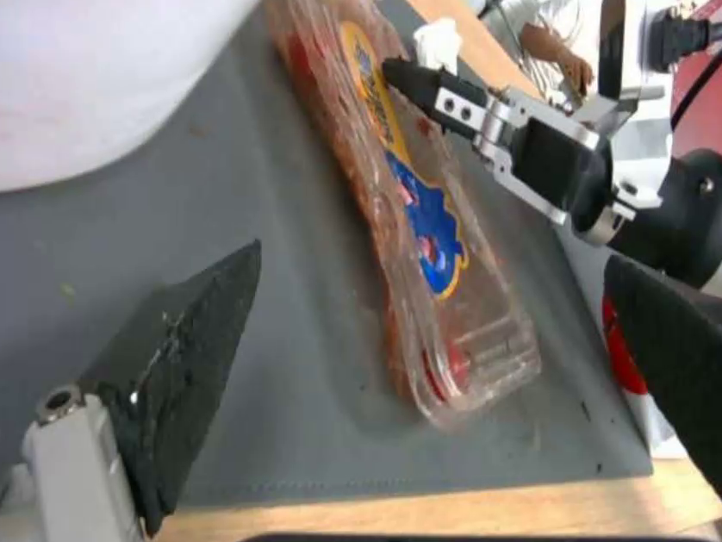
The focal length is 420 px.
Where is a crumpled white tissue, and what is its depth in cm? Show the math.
Position in the image: (438, 38)
Edges: (413, 40), (460, 47)
Size in the image = √((460 − 413)² + (47 − 40)²) = 48 px
Physical size ≈ 4.5 cm
Distance = focal length × physical size / size in the image = 420 × 4.5 / 48 = 39.4 cm
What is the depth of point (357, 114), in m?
0.21
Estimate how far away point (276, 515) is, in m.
0.13
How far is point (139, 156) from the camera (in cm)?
15.1
